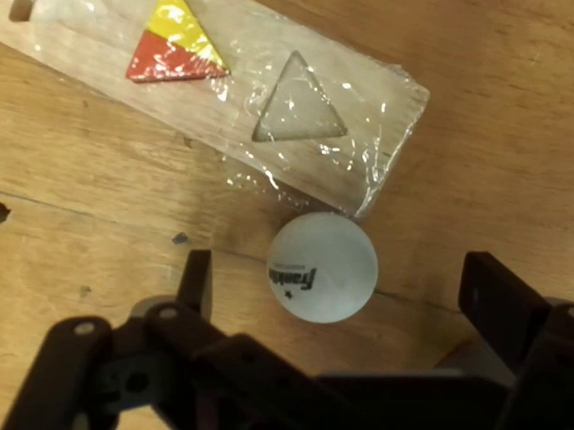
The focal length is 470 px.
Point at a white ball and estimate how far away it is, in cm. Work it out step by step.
Position in the image: (322, 261)
Edges: (268, 267), (377, 267)
Size in the image = 377 - 268 = 109 px
Real size ≈ 3.7 cm
Depth = focal length * real size / size in the image = 470 * 3.7 / 109 = 16.0 cm
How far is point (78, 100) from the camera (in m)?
0.187
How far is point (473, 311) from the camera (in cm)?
15.3
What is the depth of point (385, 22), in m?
0.178
